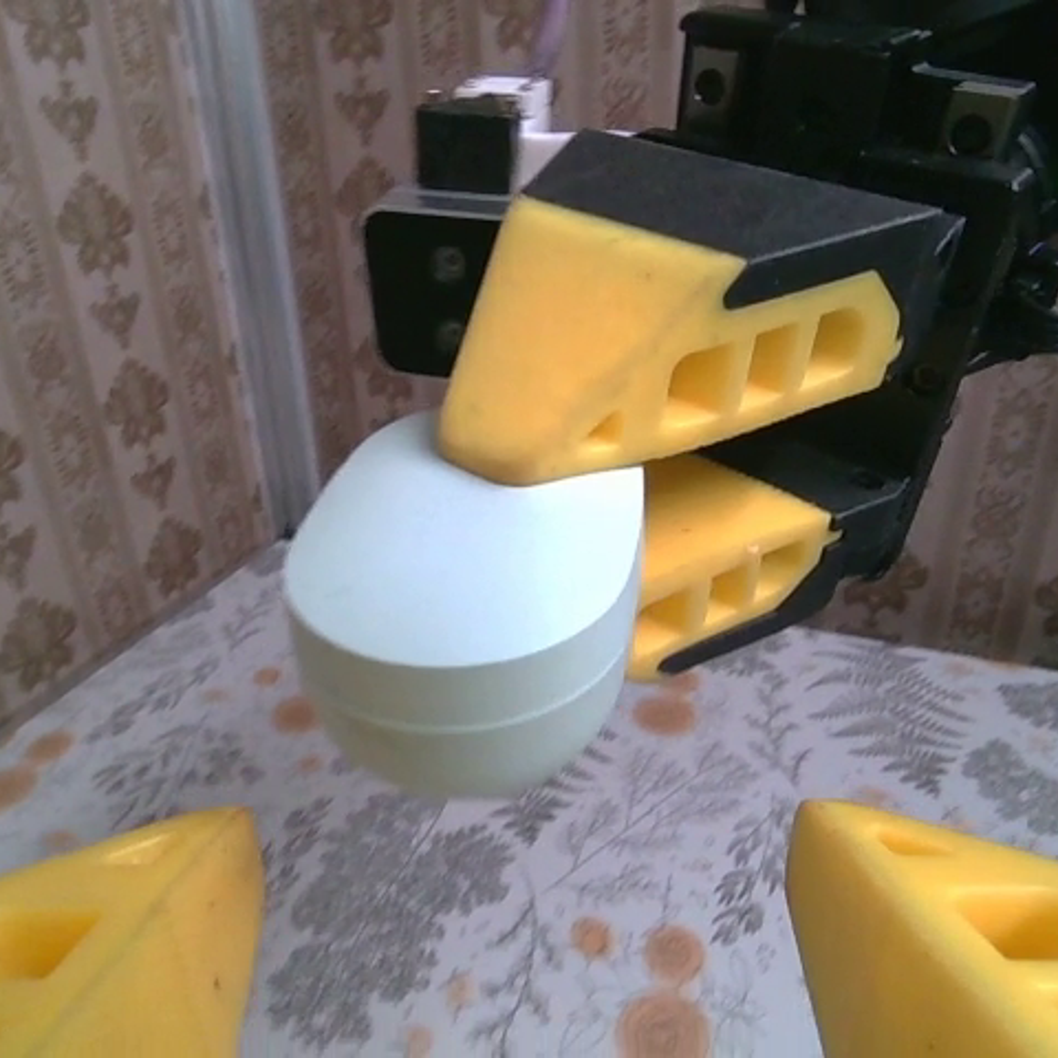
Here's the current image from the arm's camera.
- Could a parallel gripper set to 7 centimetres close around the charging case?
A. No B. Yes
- B
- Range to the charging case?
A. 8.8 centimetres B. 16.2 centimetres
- A
